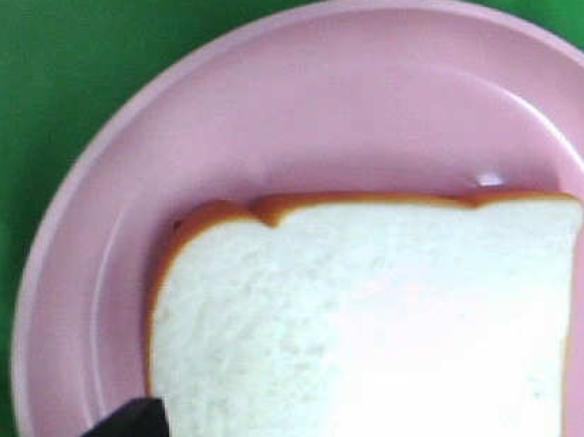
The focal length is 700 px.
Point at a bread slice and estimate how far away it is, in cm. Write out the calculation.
Position in the image: (358, 348)
Endpoints: (148, 359), (564, 356)
Apparent size = sqrt((564 - 148)^2 + (359 - 356)^2) = 416 px
True size: about 12.6 cm
Distance from the camera = focal length * true size / apparent size = 700 * 12.6 / 416 = 21.2 cm
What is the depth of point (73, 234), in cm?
17.7
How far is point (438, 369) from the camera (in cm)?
21.3
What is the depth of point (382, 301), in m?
0.206
